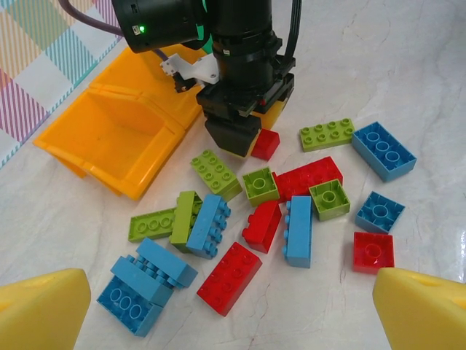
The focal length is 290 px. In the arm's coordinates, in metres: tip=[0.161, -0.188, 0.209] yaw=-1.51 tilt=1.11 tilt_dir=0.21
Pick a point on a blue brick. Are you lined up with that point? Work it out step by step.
Blue brick: pixel (379, 213)
Where the gripper would land if it went straight down: (295, 346)
Error right in the picture ≈ 0.097 m
Error up in the picture ≈ 0.105 m
Picture right, in the arm's axes = (cos(yaw), sin(yaw)) = (cos(-1.51), sin(-1.51)) = (0.061, -0.998)
Picture up, in the arm's axes = (-sin(yaw), cos(yaw)) = (0.998, 0.061)
Move = error right · picture right + error up · picture up = 0.097 · (0.061, -0.998) + 0.105 · (0.998, 0.061) = (0.111, -0.090) m
Target = tip + move = (0.161, -0.188) + (0.111, -0.090) = (0.272, -0.278) m
Length of the move = √(0.111² + (-0.090)²) = 0.143 m
Lined up (within 0.02 m)? 0.143 ≥ 0.02, so no
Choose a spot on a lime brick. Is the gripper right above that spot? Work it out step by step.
Lime brick: pixel (333, 134)
Where the gripper would land if it went straight down: (295, 346)
Error right in the picture ≈ 0.077 m
Error up in the picture ≈ 0.218 m
Picture right, in the arm's axes = (cos(yaw), sin(yaw)) = (cos(-1.51), sin(-1.51)) = (0.061, -0.998)
Picture up, in the arm's axes = (-sin(yaw), cos(yaw)) = (0.998, 0.061)
Move = error right · picture right + error up · picture up = 0.077 · (0.061, -0.998) + 0.218 · (0.998, 0.061) = (0.222, -0.064) m
Target = tip + move = (0.161, -0.188) + (0.222, -0.064) = (0.383, -0.252) m
Length of the move = √(0.222² + (-0.064)²) = 0.231 m
Lined up (within 0.02 m)? 0.231 ≥ 0.02, so no
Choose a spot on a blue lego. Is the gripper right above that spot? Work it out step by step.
Blue lego: pixel (381, 149)
Where the gripper would land if it went straight down: (295, 346)
Error right in the picture ≈ 0.120 m
Error up in the picture ≈ 0.181 m
Picture right, in the arm's axes = (cos(yaw), sin(yaw)) = (cos(-1.51), sin(-1.51)) = (0.061, -0.998)
Picture up, in the arm's axes = (-sin(yaw), cos(yaw)) = (0.998, 0.061)
Move = error right · picture right + error up · picture up = 0.120 · (0.061, -0.998) + 0.181 · (0.998, 0.061) = (0.188, -0.109) m
Target = tip + move = (0.161, -0.188) + (0.188, -0.109) = (0.349, -0.297) m
Length of the move = √(0.188² + (-0.109)²) = 0.217 m
Lined up (within 0.02 m)? 0.217 ≥ 0.02, so no
